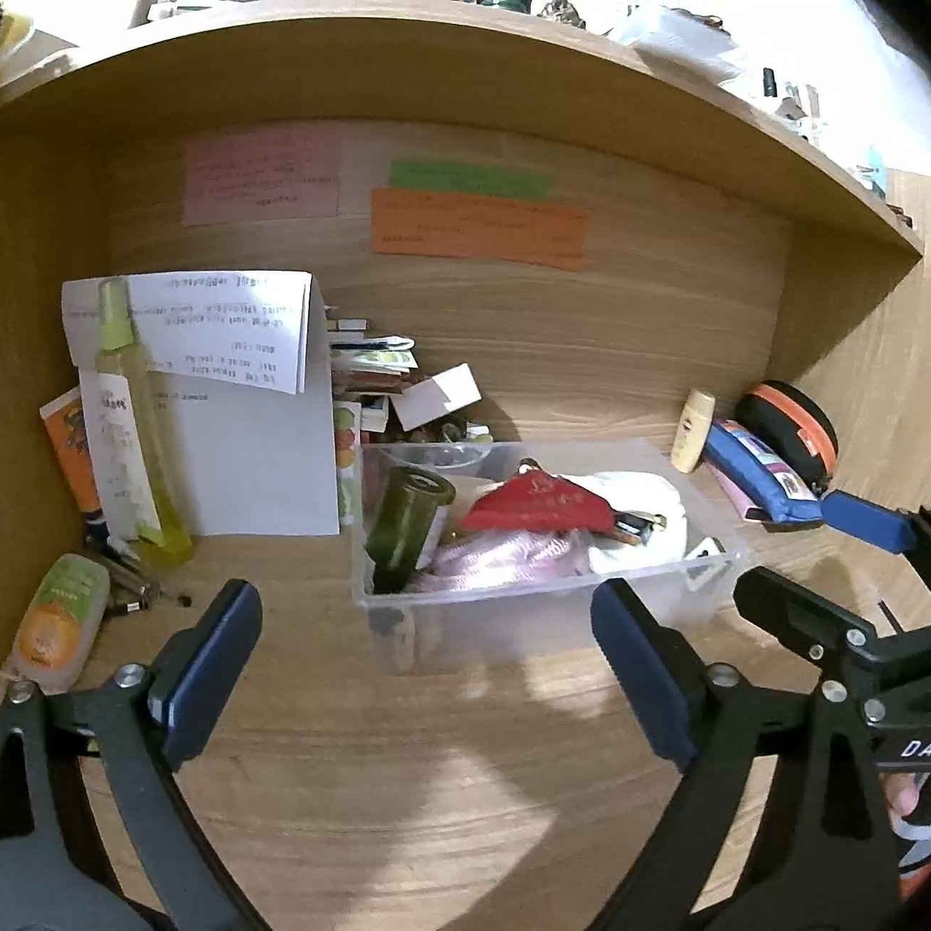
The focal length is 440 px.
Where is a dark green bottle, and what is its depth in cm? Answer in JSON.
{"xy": [410, 526], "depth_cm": 23.9}
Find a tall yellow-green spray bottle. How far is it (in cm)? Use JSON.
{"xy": [131, 423], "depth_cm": 24.3}
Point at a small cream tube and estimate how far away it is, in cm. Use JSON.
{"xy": [693, 429], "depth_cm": 44.9}
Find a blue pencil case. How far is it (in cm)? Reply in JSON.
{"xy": [765, 472], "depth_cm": 36.6}
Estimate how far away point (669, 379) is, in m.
0.46
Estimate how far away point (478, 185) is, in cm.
34.5
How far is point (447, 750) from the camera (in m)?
0.20
